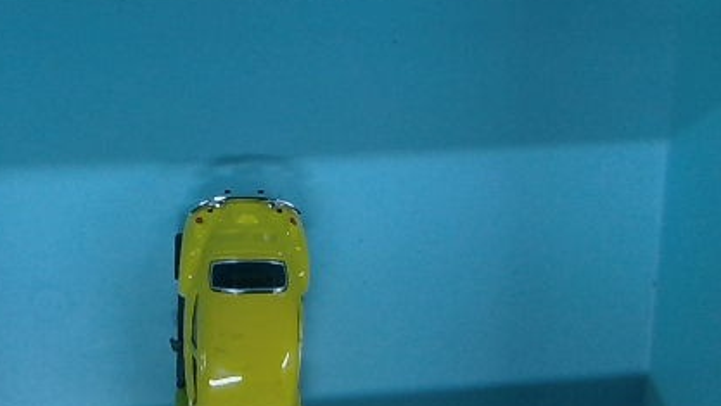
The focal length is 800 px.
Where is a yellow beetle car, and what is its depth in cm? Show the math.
Pixel: (242, 258)
Opposite edges: (177, 332), (301, 337)
Size in pixels = sqrt((301 - 177)^2 + (337 - 332)^2) = 124 px
Real size ≈ 4.2 cm
Depth = focal length * real size / size in pixels = 800 * 4.2 / 124 = 27.1 cm
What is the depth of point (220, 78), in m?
0.279
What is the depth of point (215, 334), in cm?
26.6
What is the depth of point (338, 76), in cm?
28.2
